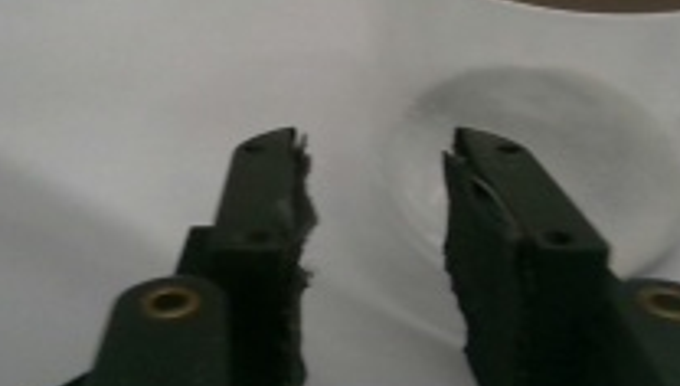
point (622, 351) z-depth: 70mm.
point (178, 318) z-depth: 70mm.
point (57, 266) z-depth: 174mm.
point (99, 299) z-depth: 167mm.
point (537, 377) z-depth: 81mm.
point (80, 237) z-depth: 179mm.
